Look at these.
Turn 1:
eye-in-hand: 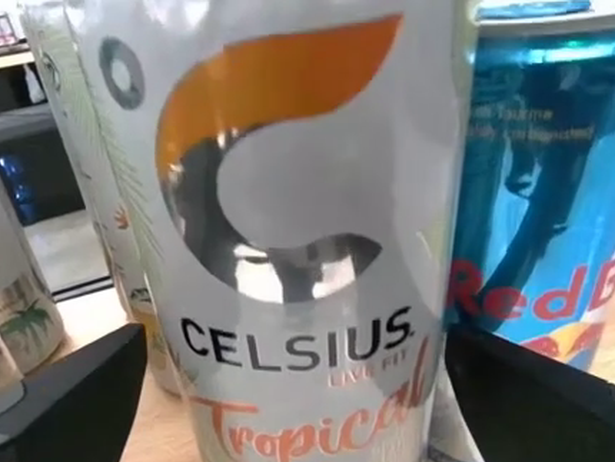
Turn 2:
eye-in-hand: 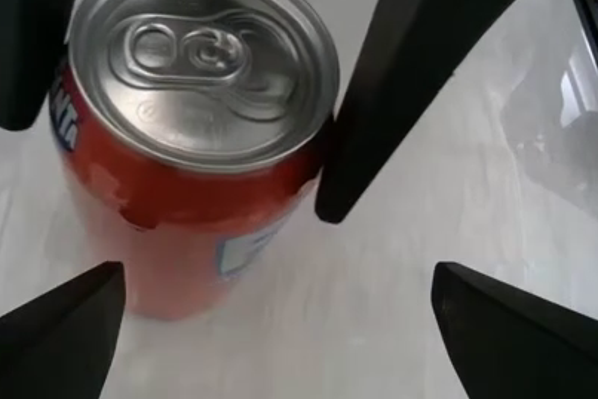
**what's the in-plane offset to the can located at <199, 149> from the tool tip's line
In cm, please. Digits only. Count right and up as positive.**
(-1.6, 3.5)

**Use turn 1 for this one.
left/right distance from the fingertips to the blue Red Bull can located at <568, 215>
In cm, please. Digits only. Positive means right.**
4.8

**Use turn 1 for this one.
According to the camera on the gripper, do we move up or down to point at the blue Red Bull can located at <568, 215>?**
up

